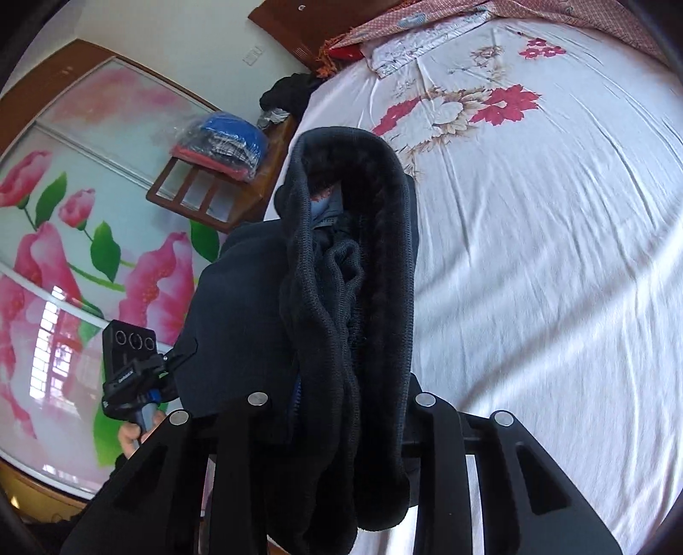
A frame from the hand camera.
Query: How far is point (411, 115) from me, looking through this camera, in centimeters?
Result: Roughly 38.8 cm.
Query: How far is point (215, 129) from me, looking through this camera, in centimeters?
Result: Roughly 94.0 cm.
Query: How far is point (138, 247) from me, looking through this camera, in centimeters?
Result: Roughly 104.3 cm.
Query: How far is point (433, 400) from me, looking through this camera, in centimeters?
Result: Roughly 7.6 cm.
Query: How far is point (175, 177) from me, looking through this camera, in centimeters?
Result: Roughly 105.4 cm.
